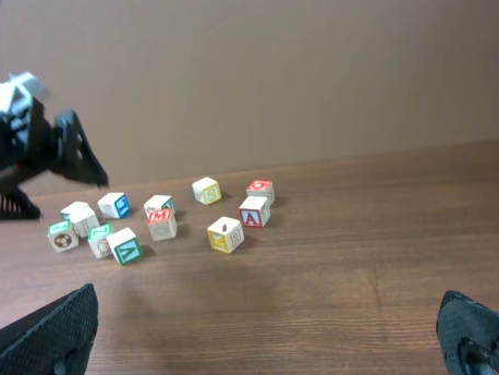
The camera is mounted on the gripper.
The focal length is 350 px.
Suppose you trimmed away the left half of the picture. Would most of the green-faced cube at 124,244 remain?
No
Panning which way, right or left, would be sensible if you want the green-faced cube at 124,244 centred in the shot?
Left
